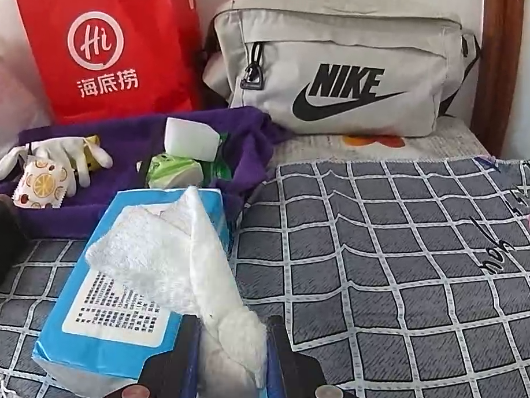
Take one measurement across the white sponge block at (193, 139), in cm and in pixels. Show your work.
Actual span: about 5.6 cm
Edge pixels: (164, 135), (218, 144)
Span in pixels = sqrt((218 - 164)^2 + (144 - 135)^2) = 55 px
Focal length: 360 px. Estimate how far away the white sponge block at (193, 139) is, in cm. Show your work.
Depth = focal length * actual span / span in pixels = 360 * 5.6 / 55 = 36.7 cm
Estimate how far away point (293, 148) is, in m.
0.42
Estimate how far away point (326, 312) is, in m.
0.23
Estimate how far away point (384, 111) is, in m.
0.40
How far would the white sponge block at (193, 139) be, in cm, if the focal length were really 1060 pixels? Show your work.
Depth = focal length * actual span / span in pixels = 1060 * 5.6 / 55 = 107.9 cm
